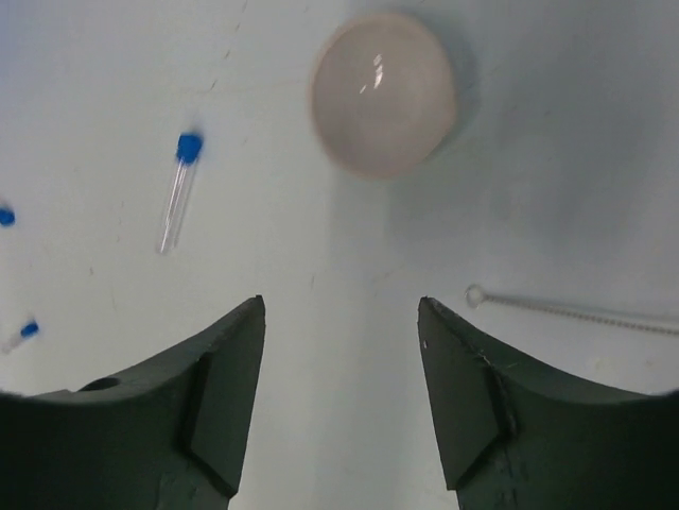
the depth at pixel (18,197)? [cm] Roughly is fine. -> Its depth is about 38 centimetres.
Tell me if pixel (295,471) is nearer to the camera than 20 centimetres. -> no
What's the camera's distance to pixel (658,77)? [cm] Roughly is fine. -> Maybe 14 centimetres.
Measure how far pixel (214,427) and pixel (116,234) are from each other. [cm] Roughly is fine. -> It comes to 28 centimetres.
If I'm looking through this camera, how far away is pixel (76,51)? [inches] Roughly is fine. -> That's 11 inches.
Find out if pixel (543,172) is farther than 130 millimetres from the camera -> yes
